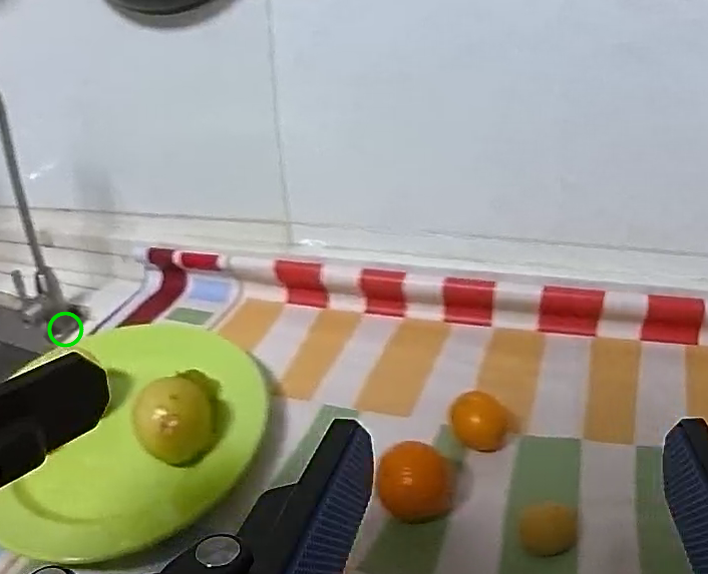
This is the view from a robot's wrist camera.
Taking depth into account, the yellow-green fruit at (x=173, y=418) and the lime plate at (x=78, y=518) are 3.4 inches apart.
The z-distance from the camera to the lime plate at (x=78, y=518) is 12.2 inches.
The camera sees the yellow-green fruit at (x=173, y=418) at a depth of 12.8 inches.
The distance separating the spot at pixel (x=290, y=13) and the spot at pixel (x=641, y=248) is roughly 11.9 inches.
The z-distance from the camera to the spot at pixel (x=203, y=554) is 3.2 inches.
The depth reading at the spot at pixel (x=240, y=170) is 19.3 inches.
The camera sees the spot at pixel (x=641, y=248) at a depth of 15.6 inches.
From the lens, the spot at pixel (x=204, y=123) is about 18.9 inches away.
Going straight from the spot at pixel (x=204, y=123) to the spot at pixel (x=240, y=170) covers 1.9 inches.
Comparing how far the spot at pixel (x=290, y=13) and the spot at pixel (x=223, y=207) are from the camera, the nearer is the spot at pixel (x=290, y=13).
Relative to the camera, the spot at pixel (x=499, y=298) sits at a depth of 16.7 inches.
